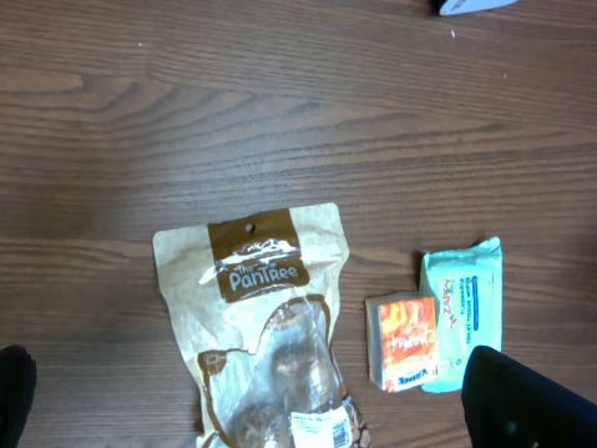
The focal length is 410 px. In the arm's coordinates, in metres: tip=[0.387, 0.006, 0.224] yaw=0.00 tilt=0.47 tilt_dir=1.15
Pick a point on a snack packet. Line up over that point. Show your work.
Snack packet: at (247, 268)
Where the gripper would land: (182, 260)
Offset right in the image ≈ 0.048 m
Offset up in the image ≈ -0.006 m
Image right, in the arm's axes = (cos(yaw), sin(yaw)) = (cos(0.00), sin(0.00)) = (1.000, 0.000)
Image up, in the arm's axes = (-sin(yaw), cos(yaw)) = (0.000, 1.000)
Move = offset right * image right + offset up * image up = 0.048 * (1.000, 0.000) + (-0.006) * (0.000, 1.000) = (0.048, -0.006) m
Goal = tip + move = (0.387, 0.006) + (0.048, -0.006) = (0.435, 0.000) m
Length of the move = sqrt(0.048^2 + (-0.006)^2) = 0.048 m
Lined up to begin with (within 0.02 m)? 0.048 >= 0.02, so no
